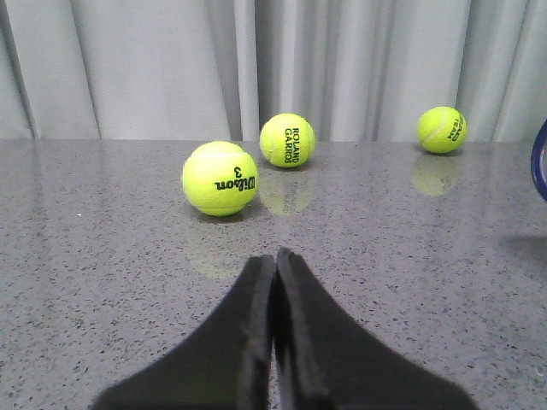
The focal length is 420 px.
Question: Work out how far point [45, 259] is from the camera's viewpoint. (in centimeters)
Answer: Roughly 30.7 cm

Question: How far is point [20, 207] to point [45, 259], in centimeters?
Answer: Roughly 11.3 cm

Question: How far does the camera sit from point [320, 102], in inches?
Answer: Roughly 25.6 in

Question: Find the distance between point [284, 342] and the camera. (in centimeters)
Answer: Roughly 9.3 cm

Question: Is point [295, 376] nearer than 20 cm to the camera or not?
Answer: Yes

